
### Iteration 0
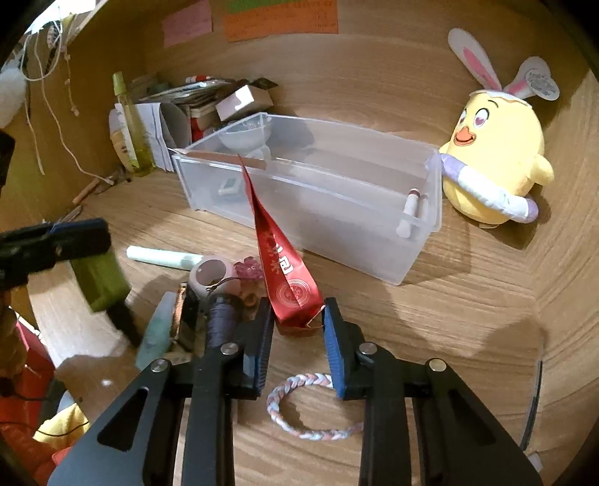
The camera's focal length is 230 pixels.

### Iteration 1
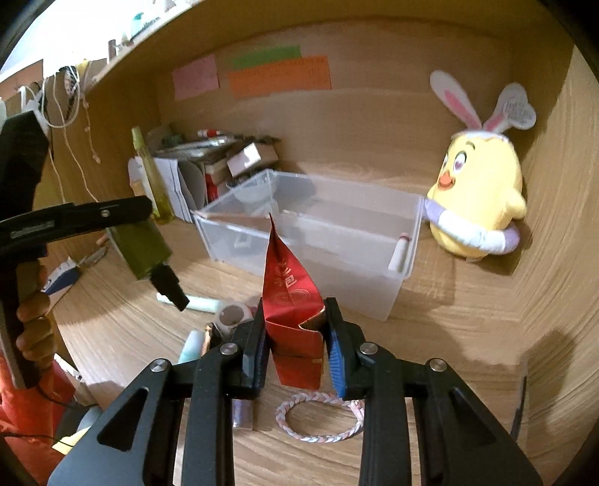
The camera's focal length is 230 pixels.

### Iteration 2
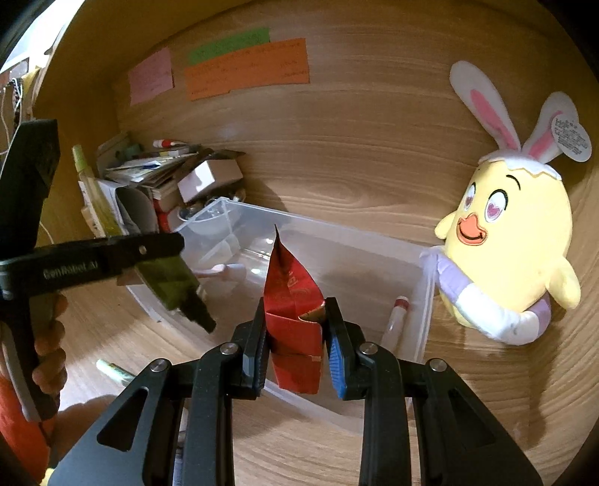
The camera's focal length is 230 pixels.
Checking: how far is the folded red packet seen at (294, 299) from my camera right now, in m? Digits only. 0.101
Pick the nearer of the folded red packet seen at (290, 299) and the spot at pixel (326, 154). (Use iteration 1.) folded red packet seen at (290, 299)
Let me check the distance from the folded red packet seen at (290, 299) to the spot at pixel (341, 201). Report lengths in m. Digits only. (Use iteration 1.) 0.269
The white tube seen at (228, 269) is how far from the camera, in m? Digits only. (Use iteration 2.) 0.244
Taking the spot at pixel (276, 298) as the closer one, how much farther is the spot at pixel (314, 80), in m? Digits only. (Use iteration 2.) 0.126
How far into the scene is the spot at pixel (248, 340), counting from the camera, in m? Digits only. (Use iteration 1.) 0.083
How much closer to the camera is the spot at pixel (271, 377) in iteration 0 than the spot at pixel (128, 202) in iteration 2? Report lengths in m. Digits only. 0.132
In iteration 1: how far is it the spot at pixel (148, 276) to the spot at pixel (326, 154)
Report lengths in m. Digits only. 0.365
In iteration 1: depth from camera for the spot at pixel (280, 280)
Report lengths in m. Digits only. 0.111
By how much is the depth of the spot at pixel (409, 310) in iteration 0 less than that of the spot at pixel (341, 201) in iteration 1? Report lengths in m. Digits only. 0.174
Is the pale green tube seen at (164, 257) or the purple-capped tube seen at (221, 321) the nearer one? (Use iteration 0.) purple-capped tube
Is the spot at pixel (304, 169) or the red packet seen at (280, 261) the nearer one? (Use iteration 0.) red packet seen at (280, 261)
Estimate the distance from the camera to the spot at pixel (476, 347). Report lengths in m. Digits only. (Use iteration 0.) 0.135
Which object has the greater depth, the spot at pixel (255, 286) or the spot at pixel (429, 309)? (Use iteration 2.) spot at pixel (255, 286)
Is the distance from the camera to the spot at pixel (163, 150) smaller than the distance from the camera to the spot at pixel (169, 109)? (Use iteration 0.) No.
